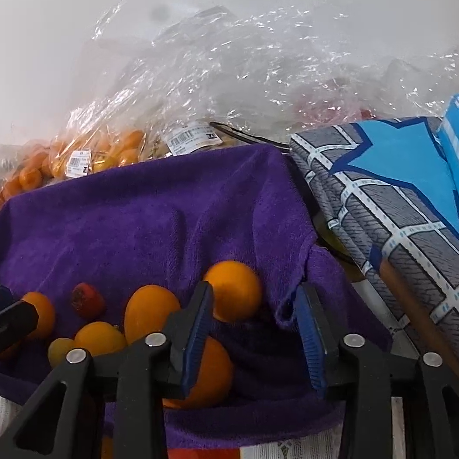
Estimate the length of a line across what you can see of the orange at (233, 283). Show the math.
Physical span ≈ 3.4 cm
Opposite edges: (227, 260), (243, 320)
Apparent span = √((243 − 227)² + (320 − 260)²) = 62 px
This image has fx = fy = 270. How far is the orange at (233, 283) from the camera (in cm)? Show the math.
Depth = focal length × physical span ÷ apparent span = 270 × 3.4 ÷ 62 = 14.8 cm
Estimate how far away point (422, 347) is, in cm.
11.2
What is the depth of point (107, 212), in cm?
23.5
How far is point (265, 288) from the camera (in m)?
0.147
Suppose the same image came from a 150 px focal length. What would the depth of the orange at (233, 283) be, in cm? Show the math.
Depth = focal length × physical span ÷ apparent span = 150 × 3.4 ÷ 62 = 8.2 cm
